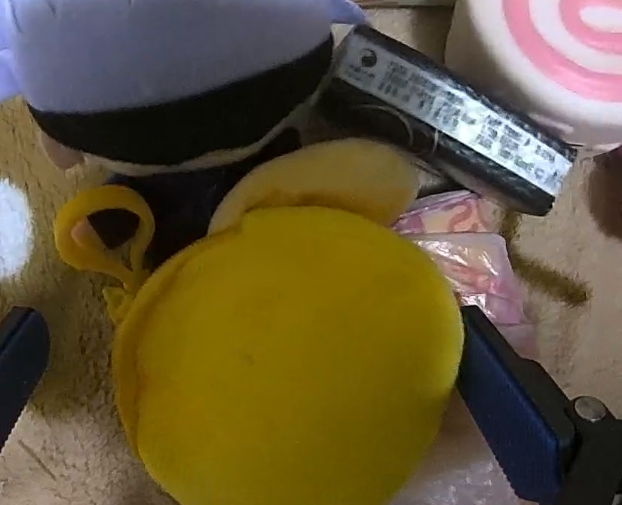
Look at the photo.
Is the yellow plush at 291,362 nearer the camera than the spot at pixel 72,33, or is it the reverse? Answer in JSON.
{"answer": "spot at pixel 72,33"}
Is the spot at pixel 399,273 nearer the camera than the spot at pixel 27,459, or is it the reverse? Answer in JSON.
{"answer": "spot at pixel 399,273"}
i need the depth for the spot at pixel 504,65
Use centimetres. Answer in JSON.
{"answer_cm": 9.9}
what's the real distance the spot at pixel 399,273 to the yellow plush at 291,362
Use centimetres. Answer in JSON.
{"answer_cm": 2.8}
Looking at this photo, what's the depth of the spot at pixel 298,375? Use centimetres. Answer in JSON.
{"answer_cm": 9.2}
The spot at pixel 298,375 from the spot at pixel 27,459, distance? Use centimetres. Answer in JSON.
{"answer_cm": 11.1}
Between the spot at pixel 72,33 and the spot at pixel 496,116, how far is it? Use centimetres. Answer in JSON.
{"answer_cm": 8.9}
